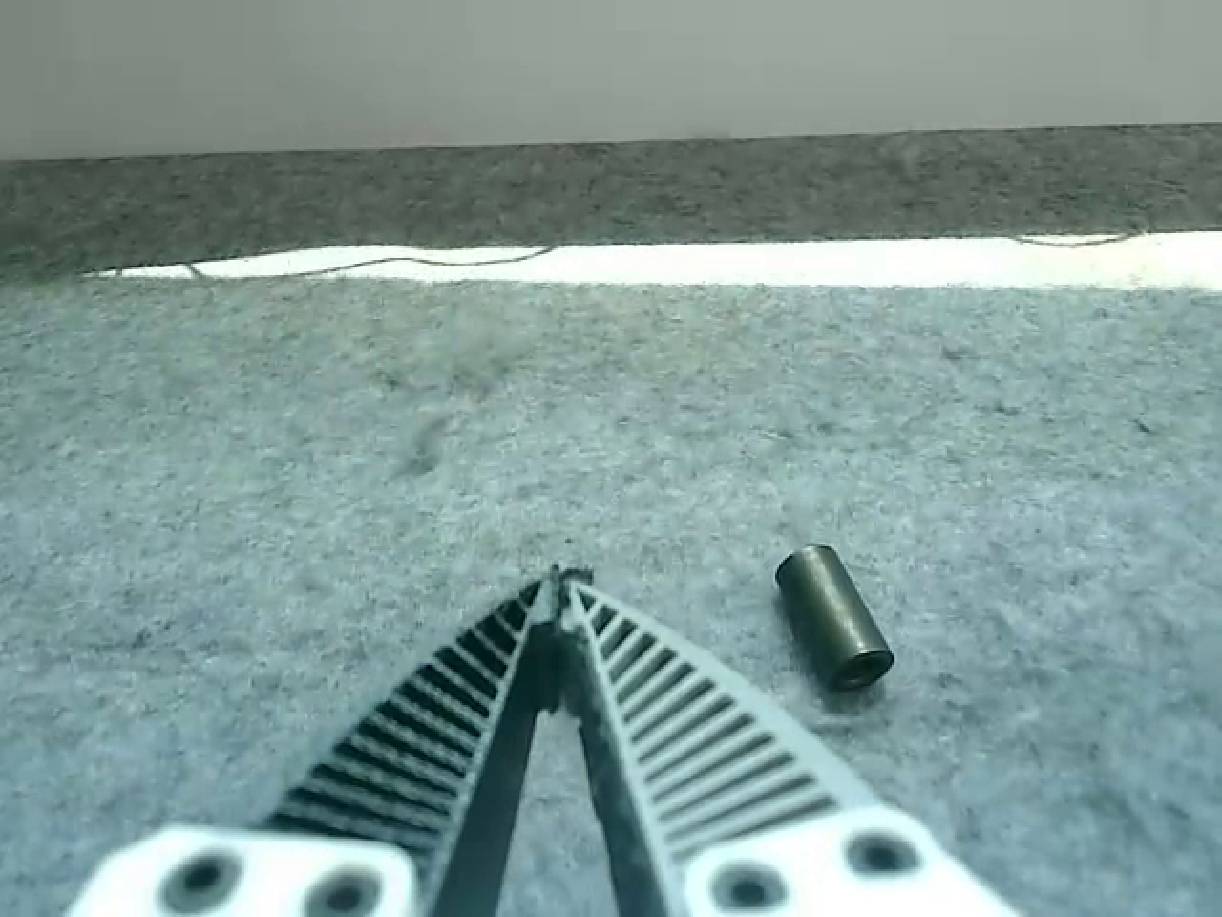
How long is the sleeve from one end to the other in centimetres? -> roughly 3.8 centimeters
What's the grasp width for the sleeve in centimetres? -> roughly 2.0 centimeters
Camera-to-sleeve range in centimetres? -> roughly 21.6 centimeters
